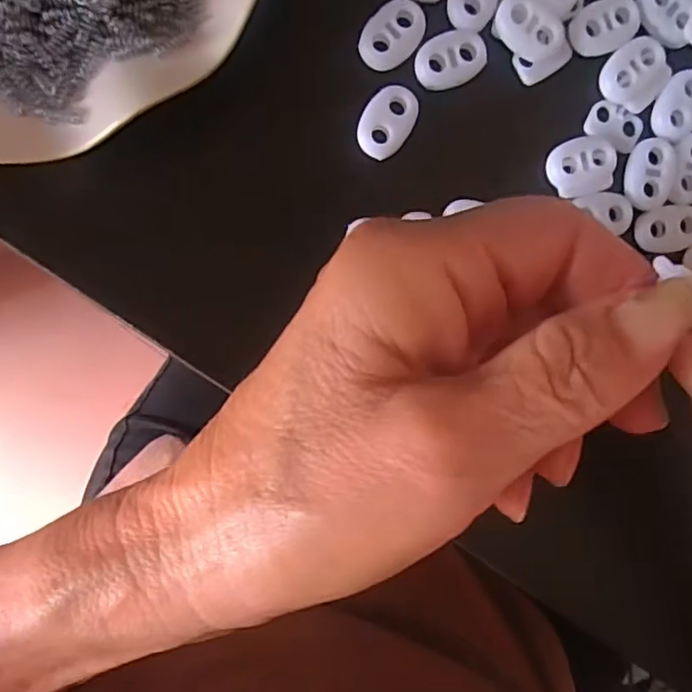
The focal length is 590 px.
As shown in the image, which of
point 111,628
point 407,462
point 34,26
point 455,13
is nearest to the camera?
point 407,462

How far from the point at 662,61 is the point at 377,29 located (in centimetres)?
9.3

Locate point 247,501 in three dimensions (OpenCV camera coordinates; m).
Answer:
(-0.018, 0.029, 0.111)

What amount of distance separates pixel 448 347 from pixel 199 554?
0.204ft

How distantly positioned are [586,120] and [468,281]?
0.387ft

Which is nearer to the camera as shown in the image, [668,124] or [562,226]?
[562,226]

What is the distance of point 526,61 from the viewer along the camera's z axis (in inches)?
7.55

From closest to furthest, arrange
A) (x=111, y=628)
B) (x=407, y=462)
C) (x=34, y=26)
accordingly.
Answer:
(x=407, y=462) < (x=111, y=628) < (x=34, y=26)

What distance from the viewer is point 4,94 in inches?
6.46

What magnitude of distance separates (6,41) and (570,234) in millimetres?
149

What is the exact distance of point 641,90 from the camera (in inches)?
7.58

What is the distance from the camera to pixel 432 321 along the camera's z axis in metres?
0.11

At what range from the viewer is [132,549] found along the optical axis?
0.12 m

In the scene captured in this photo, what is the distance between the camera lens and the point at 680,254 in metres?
0.20

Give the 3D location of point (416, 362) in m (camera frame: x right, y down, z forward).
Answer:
(0.013, 0.003, 0.111)

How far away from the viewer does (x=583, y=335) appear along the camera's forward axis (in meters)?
0.11

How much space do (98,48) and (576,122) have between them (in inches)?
5.74

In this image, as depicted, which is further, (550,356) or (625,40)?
(625,40)

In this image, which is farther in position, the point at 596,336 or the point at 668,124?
the point at 668,124

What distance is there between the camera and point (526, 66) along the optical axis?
0.631ft

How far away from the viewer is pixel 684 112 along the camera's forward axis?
194 millimetres

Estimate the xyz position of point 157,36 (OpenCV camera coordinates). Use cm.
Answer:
(-5.1, -8.4, 16.7)

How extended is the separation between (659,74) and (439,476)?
0.17 m
